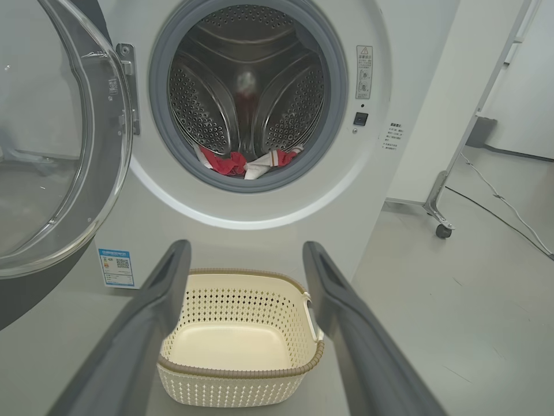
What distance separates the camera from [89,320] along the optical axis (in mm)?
546

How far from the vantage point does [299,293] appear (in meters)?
0.552

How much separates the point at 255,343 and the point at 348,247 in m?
0.283

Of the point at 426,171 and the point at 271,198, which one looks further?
the point at 426,171

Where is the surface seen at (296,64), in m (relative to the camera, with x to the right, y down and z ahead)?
(0.049, -0.364, 0.742)

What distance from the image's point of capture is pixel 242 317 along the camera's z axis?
59.8cm

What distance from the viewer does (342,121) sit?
0.505 metres

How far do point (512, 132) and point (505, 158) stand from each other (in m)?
0.291

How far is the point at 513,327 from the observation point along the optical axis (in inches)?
31.45

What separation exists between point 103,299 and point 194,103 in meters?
0.557

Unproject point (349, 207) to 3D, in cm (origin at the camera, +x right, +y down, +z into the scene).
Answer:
(14.0, 0.2, 56.5)

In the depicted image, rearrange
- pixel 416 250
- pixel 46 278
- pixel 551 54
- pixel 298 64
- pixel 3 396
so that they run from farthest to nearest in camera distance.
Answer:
pixel 551 54
pixel 416 250
pixel 298 64
pixel 3 396
pixel 46 278

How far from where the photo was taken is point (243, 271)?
1.848 feet

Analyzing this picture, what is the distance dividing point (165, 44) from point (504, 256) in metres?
1.373

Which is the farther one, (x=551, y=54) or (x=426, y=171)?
(x=551, y=54)

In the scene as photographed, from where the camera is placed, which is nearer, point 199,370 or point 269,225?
point 199,370

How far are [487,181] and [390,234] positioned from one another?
4.590 ft

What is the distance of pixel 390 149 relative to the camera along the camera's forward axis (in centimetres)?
51.9

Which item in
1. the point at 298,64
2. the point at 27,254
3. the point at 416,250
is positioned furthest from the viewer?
the point at 416,250

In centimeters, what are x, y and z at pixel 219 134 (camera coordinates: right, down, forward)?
(-17.0, -21.2, 82.2)

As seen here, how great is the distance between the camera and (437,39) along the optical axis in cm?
44.4

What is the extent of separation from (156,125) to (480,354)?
2.888ft

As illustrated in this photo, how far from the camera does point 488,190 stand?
191.5cm
